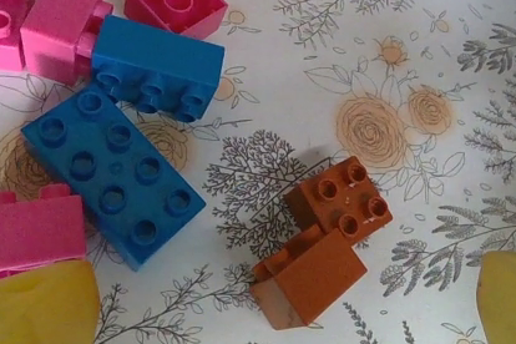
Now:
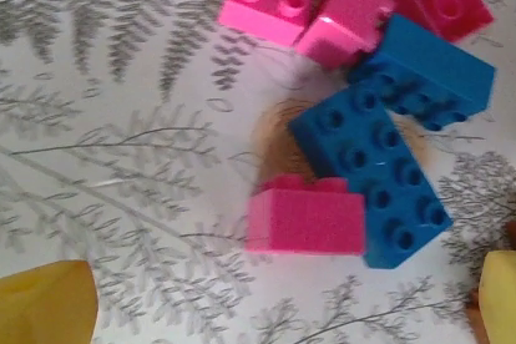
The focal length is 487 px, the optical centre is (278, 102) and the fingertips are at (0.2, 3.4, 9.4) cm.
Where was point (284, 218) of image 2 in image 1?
out of view
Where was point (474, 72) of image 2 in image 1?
[199, 55]
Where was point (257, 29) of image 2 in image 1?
out of view
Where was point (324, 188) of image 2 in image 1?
[39, 197]
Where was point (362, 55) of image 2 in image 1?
[86, 62]
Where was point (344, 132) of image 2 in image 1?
[69, 139]
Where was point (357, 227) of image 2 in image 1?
[77, 227]
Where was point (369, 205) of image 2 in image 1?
[104, 206]
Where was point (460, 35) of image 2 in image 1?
[191, 25]
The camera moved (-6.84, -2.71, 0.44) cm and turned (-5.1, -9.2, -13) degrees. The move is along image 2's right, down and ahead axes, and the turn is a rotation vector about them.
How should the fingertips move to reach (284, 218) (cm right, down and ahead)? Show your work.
Same point in image 1: out of view, so can't triangulate
Estimated depth ≈ 14.9 cm
Right of the camera = (x − centre x) × depth / focal length = (284 − 278) × 14.9 / 487 = 0.2 cm
Down from the camera = (y − centre y) × depth / focal length = (218 − 102) × 14.9 / 487 = 3.5 cm
From the fingertips = (right, down, depth) − fingertips = (0.2, 3.5, 14.9) − (0.2, 3.4, 9.4) = (0.0, 0.1, 5.5) cm
Is that point where the fingertips would close? no
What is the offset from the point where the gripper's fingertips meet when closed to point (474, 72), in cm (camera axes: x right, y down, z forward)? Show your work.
Same point in image 1: (199, 55)
Lens distortion: small
Without the rotation = (199, 55) rotated by (5.1, 9.2, 13) degrees = (294, 4)
Disparity in x = 294 − 474 = -180 px
Pixels from centre = 294 − 278 = 16 px
Depth = (focal length × move right − pixels from centre × move ahead) / disparity = (487 × (-6.84) − 16 × 0.44) / (-180) = (-3331.08 − 7.04) / (-180) = -3338.12 / (-180) = 18.5 cm
Right of the camera = (x − centre x) × depth / focal length = (474 − 278) × 18.5 / 487 = 7.4 cm
Down from the camera = (y − centre y) × depth / focal length = (72 − 102) × 18.5 / 487 = -1.1 cm
From the fingertips = (right, down, depth) − fingertips = (7.4, -1.1, 18.5) − (0.2, 3.4, 9.4) = (7.2, -4.5, 9.1) cm
Is that point where the fingertips would close? no
